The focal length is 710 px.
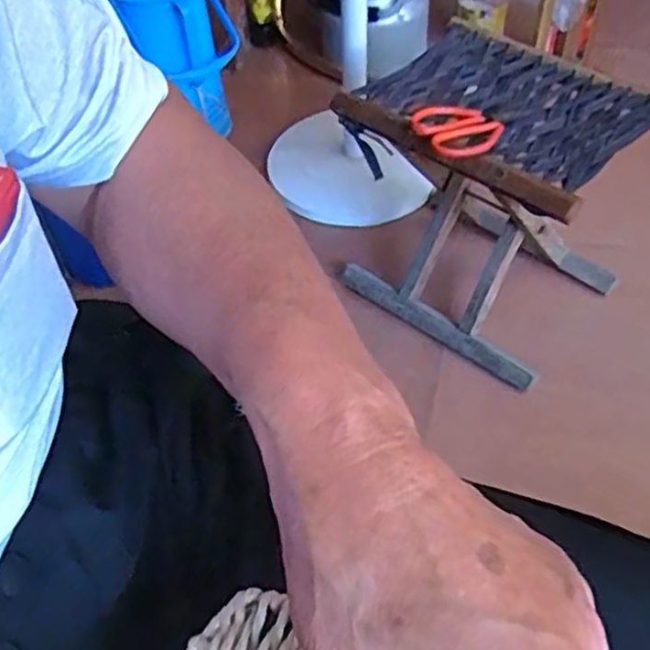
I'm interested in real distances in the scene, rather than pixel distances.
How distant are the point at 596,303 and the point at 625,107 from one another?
312mm

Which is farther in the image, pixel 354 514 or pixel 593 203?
pixel 593 203

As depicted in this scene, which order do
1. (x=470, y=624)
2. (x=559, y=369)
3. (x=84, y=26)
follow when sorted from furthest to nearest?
(x=559, y=369), (x=84, y=26), (x=470, y=624)

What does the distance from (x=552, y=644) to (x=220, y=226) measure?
0.649 feet

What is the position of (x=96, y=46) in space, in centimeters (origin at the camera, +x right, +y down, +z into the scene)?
(-9.9, -12.0, 30.7)

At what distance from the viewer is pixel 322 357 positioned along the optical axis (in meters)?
0.243

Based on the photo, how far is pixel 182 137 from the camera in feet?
1.122

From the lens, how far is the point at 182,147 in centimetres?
33.8

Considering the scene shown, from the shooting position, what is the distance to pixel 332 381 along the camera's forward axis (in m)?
0.235

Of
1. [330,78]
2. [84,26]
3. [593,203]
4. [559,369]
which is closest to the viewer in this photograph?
[84,26]

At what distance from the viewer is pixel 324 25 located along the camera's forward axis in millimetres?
1358

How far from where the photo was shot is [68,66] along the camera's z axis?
29.9 cm

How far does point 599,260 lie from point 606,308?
9.0 centimetres

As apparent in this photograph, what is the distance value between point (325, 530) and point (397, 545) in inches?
0.84

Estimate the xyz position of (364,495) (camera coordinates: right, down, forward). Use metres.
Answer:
(0.012, 0.050, 0.208)

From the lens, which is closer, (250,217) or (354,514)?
(354,514)

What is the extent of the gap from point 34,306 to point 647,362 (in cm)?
90.3

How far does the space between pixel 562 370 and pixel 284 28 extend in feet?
2.959

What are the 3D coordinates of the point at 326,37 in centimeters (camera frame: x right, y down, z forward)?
(0.2, -54.8, 136.4)

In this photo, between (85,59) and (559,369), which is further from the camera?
(559,369)

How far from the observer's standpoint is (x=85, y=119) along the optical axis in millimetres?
316

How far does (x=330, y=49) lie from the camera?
1358 mm

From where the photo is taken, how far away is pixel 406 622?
19.1 cm
